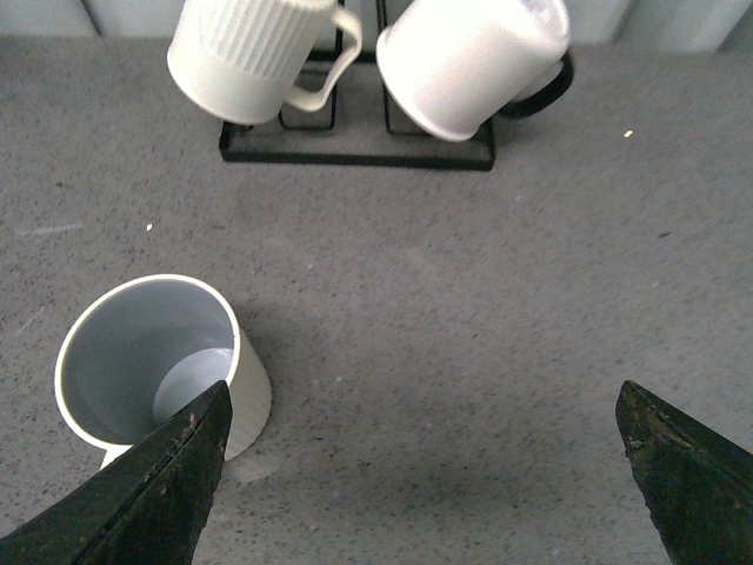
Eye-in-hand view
How far are the gripper fingertips from the smooth white mug at pixel [453, 59] (cm)? Roughly is fine.
roughly 23 cm
After going 10 cm forward, am I still short of the cup at pixel [239, 52]?
yes
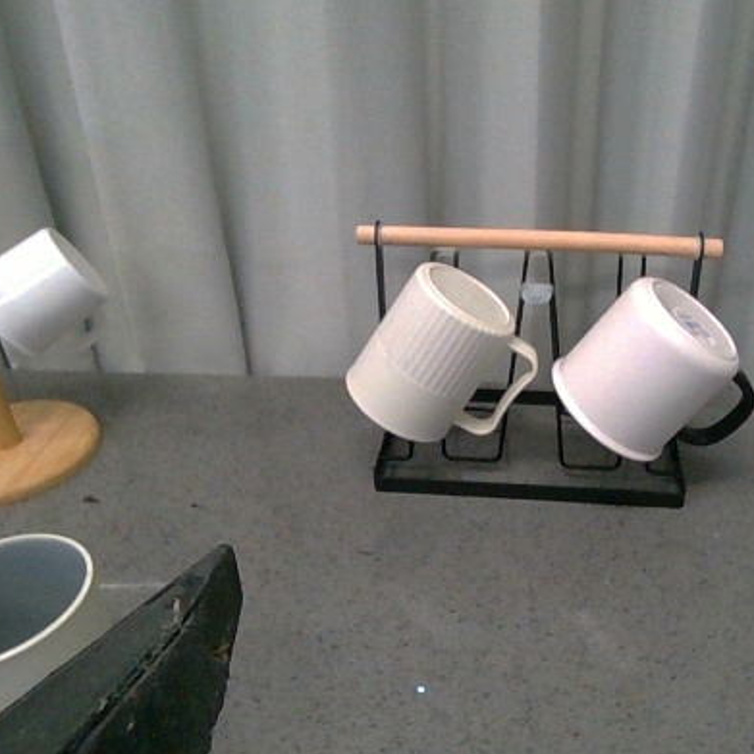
How far are the gripper fingertips from the cup at pixel [413, 378] (cm)? Roughly is fine.
roughly 39 cm
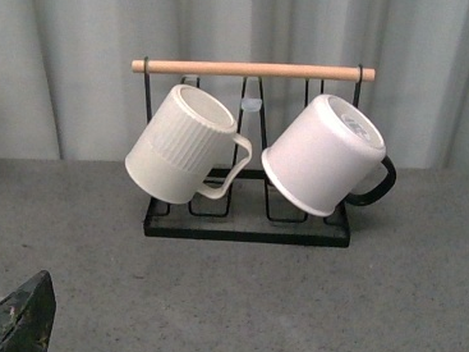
How far are the gripper fingertips from the cup at pixel [189, 132] (cm)? Roughly is fine.
roughly 38 cm
